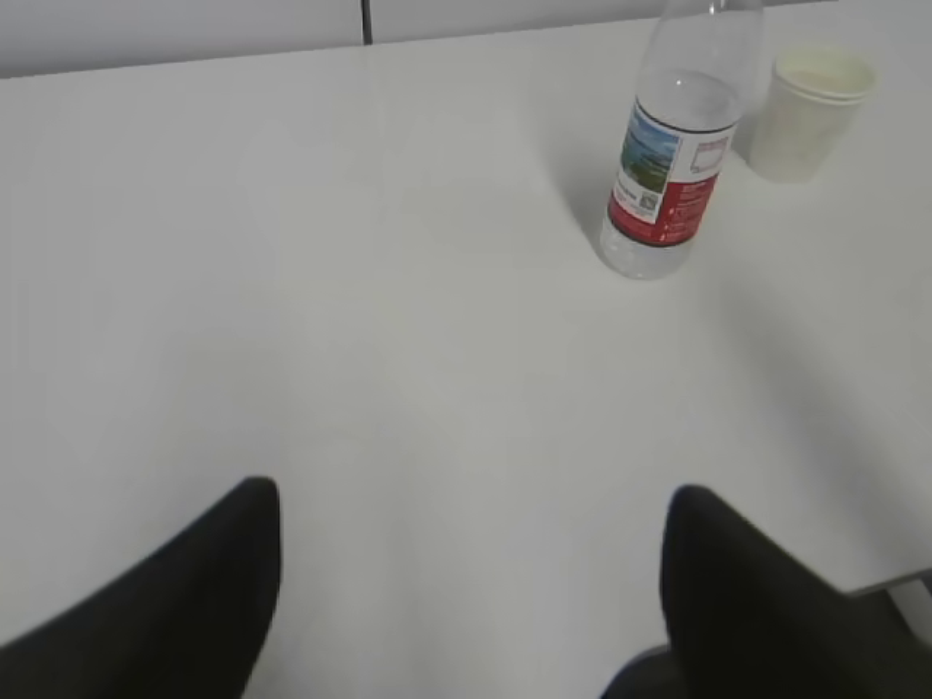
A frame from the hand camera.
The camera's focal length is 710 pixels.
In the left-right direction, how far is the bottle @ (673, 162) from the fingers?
Right by 4.4 inches
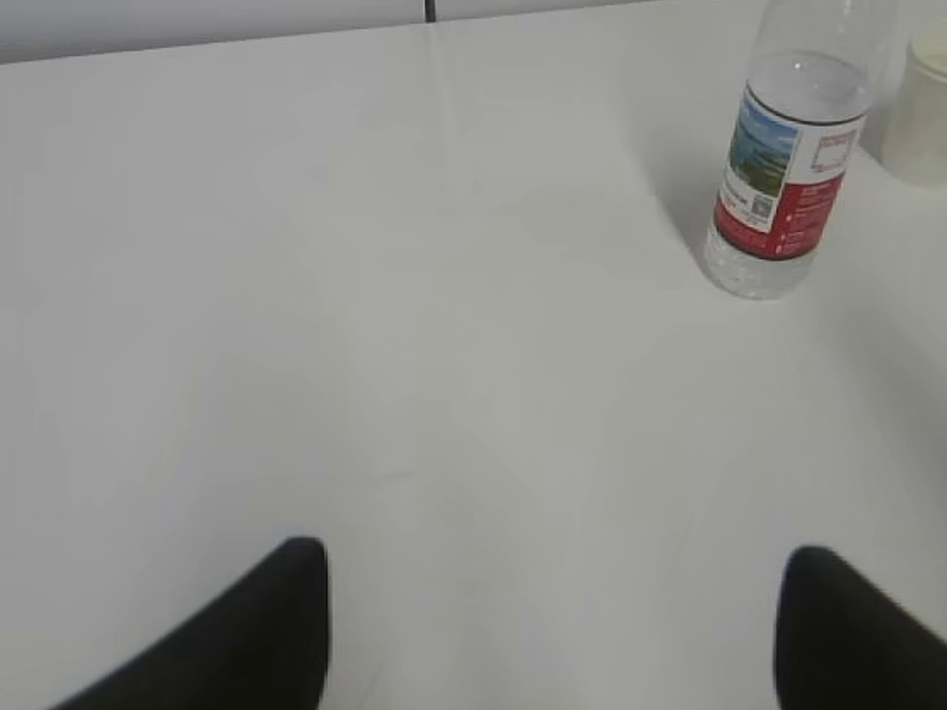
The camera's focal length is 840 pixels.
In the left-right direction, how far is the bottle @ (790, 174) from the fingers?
Right by 4.5 inches
